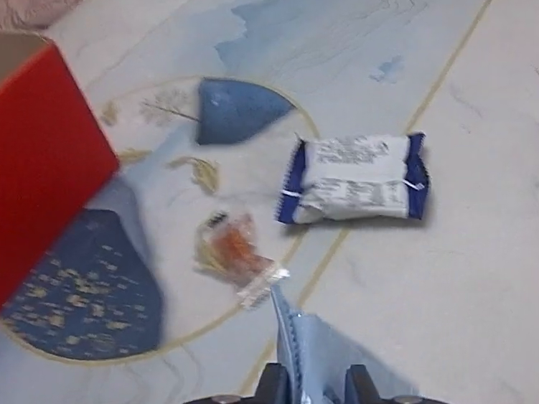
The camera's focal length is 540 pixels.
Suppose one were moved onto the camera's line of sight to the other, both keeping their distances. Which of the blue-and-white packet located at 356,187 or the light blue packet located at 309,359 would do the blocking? the light blue packet
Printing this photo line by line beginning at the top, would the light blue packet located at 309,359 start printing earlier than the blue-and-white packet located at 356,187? no
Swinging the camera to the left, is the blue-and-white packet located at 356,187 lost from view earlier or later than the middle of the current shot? earlier
